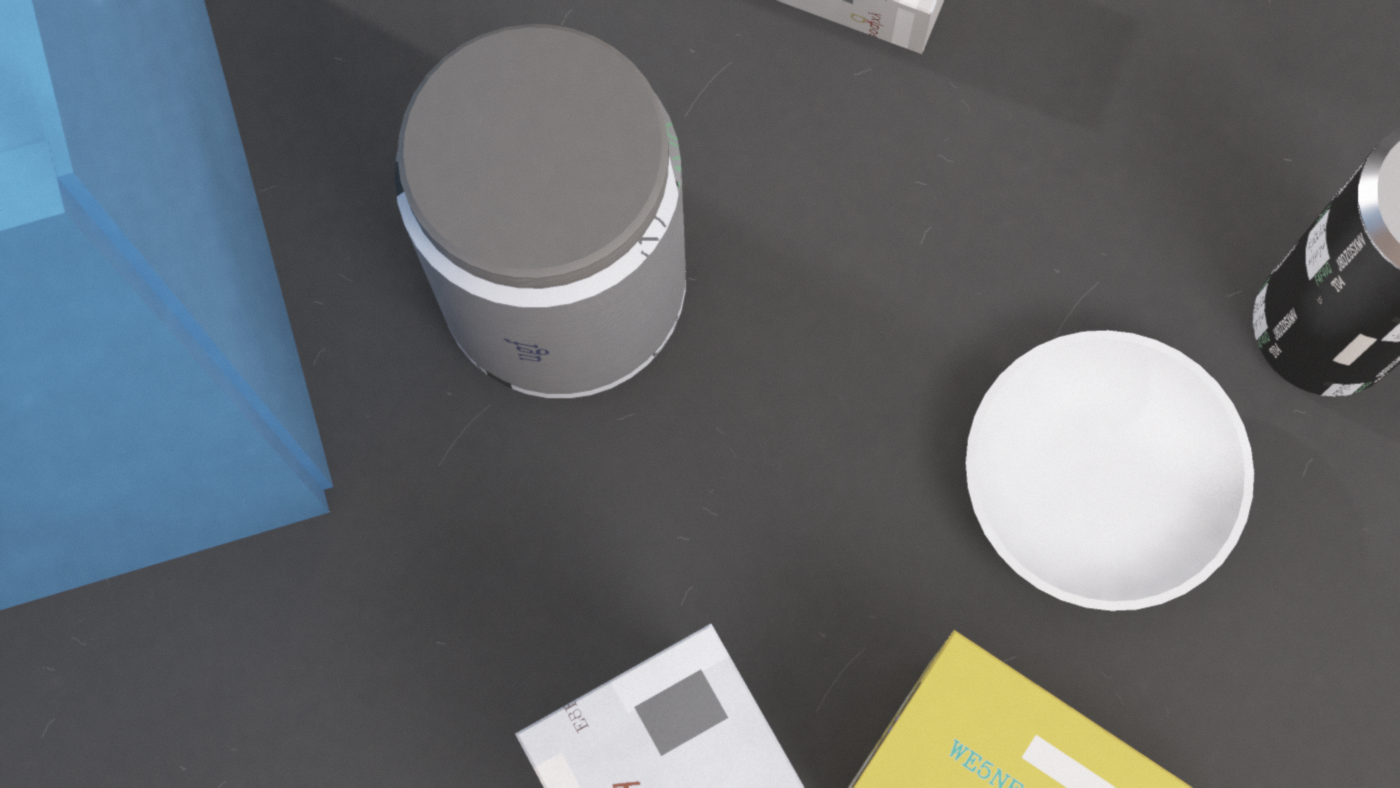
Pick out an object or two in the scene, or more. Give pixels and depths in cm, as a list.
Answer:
- bowl [1110, 470]: 72.4 cm

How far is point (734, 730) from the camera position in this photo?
1.877ft

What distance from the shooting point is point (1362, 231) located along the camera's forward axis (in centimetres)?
61.6

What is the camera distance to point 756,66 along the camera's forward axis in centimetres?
76.8

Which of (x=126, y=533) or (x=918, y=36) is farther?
(x=918, y=36)

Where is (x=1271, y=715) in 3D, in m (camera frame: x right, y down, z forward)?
(0.194, 0.109, 0.705)

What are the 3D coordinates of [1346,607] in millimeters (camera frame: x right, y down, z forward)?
(222, 73, 715)

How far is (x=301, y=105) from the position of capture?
0.766 m

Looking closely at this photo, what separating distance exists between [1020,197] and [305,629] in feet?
0.975

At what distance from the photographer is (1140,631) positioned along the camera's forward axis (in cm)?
71.3

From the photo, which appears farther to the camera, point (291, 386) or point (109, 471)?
point (291, 386)

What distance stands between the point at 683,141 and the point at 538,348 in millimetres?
128

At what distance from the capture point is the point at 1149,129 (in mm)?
761

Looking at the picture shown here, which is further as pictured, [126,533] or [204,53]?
[204,53]

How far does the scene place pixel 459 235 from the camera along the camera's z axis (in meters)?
0.611

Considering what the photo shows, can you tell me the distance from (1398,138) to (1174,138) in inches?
5.81

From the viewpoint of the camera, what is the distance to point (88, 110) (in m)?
0.472

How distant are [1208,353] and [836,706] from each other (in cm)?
18.3
